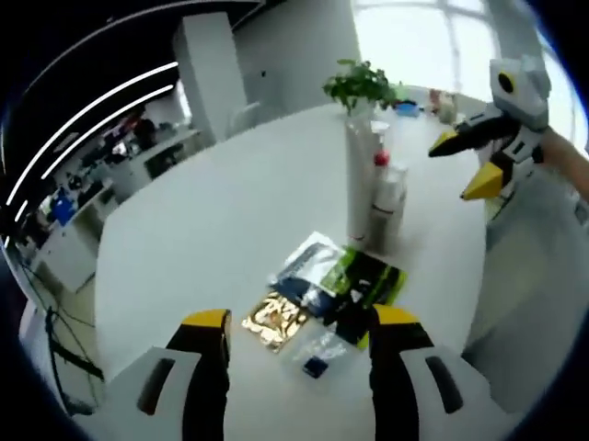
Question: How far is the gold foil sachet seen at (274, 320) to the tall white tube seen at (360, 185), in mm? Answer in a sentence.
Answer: A straight line from the gold foil sachet seen at (274, 320) to the tall white tube seen at (360, 185) would be 189 mm long.

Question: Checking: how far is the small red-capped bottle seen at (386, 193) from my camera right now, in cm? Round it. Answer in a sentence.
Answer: In this image, the depth of the small red-capped bottle seen at (386, 193) is roughly 20 cm.

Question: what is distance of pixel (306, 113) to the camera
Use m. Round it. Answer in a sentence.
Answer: The distance between the lens and pixel (306, 113) is 1.21 m.

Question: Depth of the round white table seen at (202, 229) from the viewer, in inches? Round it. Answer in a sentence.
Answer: Seen from the camera, the round white table seen at (202, 229) lies at a depth of 15 in.

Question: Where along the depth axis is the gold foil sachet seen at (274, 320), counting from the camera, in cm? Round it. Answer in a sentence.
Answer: The gold foil sachet seen at (274, 320) appears at a camera distance of 22 cm.

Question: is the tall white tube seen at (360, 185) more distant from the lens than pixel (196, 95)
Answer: no

